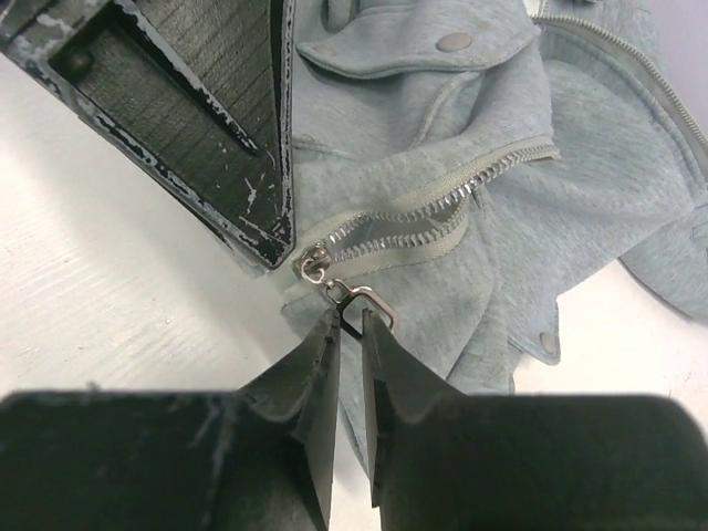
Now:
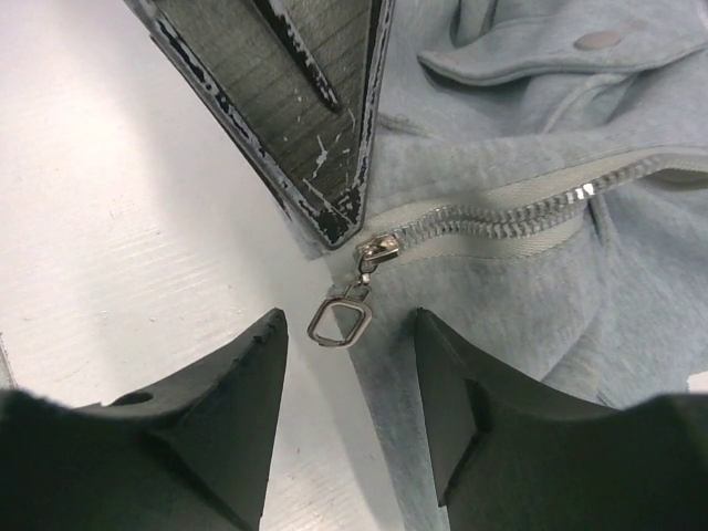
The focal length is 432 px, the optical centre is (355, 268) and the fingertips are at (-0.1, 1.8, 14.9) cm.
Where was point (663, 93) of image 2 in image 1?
[508, 89]
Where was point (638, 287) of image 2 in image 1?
[511, 234]
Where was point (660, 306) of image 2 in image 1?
[529, 247]
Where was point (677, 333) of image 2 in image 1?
[544, 265]
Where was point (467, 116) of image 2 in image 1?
[355, 110]
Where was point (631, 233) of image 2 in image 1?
[498, 192]
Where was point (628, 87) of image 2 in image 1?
[483, 78]
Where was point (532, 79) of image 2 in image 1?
[406, 75]
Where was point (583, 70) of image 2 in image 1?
[447, 69]
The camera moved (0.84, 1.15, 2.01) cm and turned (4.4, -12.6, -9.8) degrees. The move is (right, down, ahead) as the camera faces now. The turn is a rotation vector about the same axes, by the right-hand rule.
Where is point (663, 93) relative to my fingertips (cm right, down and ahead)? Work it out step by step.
Same point in image 1: (508, 89)
Lens distortion: small
Corrected for the turn = (508, 89) rotated by (-4.4, 12.6, 9.8) degrees = (649, 148)
Parallax in y = 148 − 93 = 55 px
Pixels from centre = 148 − 268 = -120 px
Depth = (focal length × move down − pixels from centre × move ahead) / parallax = (432 × 1.15 − (-120) × 2.01) / 55 = (496.8 − (-241.2)) / 55 = 738 / 55 = 13.4 cm
Right of the camera ≈ 9.7 cm
Down from the camera ≈ -5.5 cm
From the fingertips = (right, down, depth) − fingertips = (9.7, -5.5, 13.4) − (-0.1, 1.8, 14.9) = (9.8, -7.3, -1.5) cm
Would the fingertips close on that exact spot? no
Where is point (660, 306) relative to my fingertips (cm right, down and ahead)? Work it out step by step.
Same point in image 1: (529, 247)
Lens distortion: small
Corrected for the turn = (529, 247) rotated by (-4.4, 12.6, 9.8) degrees = (651, 322)
Parallax in y = 322 − 306 = 16 px
Pixels from centre = 322 − 268 = 54 px
Depth = (focal length × move down − pixels from centre × move ahead) / parallax = (432 × 1.15 − 54 × 2.01) / 16 = (496.8 − 108.54) / 16 = 388.26 / 16 = 24.3 cm
Right of the camera ≈ 17.4 cm
Down from the camera ≈ 2.2 cm
From the fingertips = (right, down, depth) − fingertips = (17.4, 2.2, 24.3) − (-0.1, 1.8, 14.9) = (17.5, 0.4, 9.4) cm
Would the fingertips close on that exact spot? no
